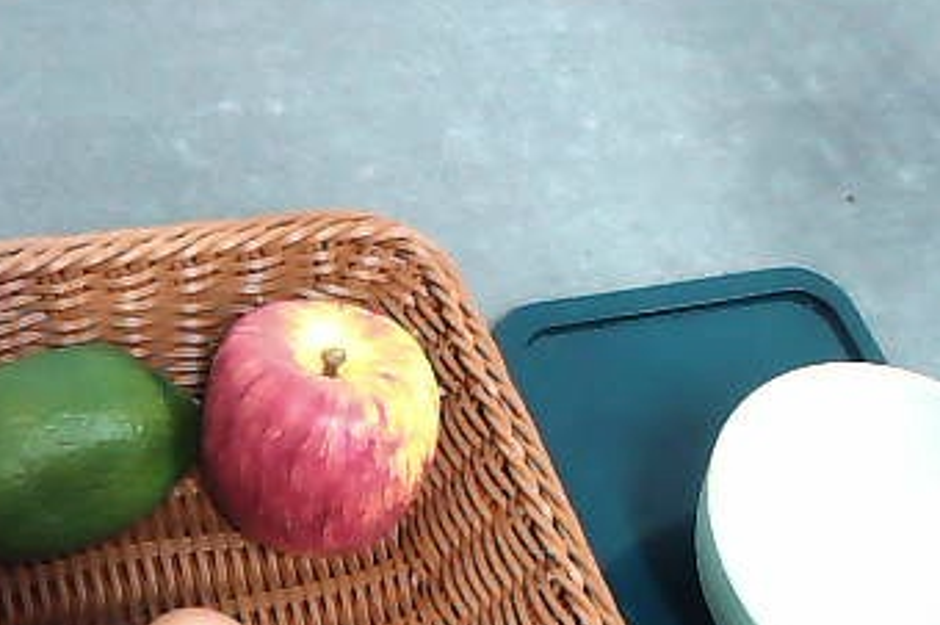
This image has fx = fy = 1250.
Prompt: What's the apple at (322, 410)'s width?
A) 0.139 m
B) 0.067 m
Response: B

Prompt: How far is the green fruit at (51, 449) from me, looking through this camera?
A) 0.543 m
B) 0.219 m
C) 0.139 m
D) 0.344 m
Response: D

Prompt: How much distance separates the camera from the apple at (322, 410)?
A) 0.752 m
B) 0.348 m
C) 1.622 m
D) 3.500 m
Response: B

